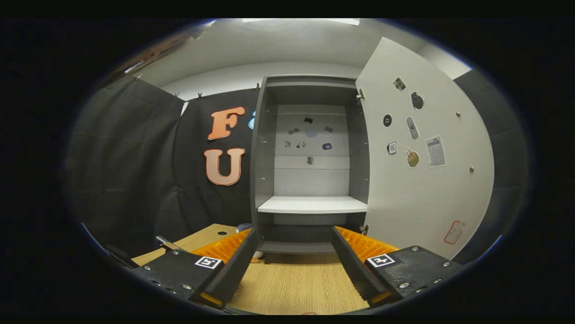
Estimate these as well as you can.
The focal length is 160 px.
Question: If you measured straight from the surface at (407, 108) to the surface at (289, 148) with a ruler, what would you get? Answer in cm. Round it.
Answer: 60 centimeters

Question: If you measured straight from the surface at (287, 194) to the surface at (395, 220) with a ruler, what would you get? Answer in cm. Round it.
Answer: 56 centimeters

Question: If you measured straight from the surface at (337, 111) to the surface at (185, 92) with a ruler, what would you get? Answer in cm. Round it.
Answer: 186 centimeters

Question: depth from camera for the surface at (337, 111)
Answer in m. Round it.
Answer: 0.79 meters

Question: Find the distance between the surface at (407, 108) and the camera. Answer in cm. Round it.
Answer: 24 centimeters

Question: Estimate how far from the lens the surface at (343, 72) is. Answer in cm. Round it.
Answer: 156 centimeters

